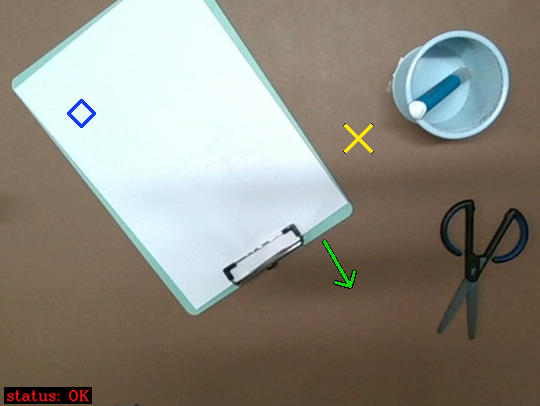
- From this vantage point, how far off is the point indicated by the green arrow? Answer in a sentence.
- The point indicated by the green arrow lies at roughly 58.0 centimetres from the camera.
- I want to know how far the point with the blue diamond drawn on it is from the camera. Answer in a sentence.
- The estimated depth of the point with the blue diamond drawn on it from the camera is 57.1 centimetres.
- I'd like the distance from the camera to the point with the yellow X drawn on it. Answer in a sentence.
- The point with the yellow X drawn on it has a depth from the camera of 55.0 centimetres.
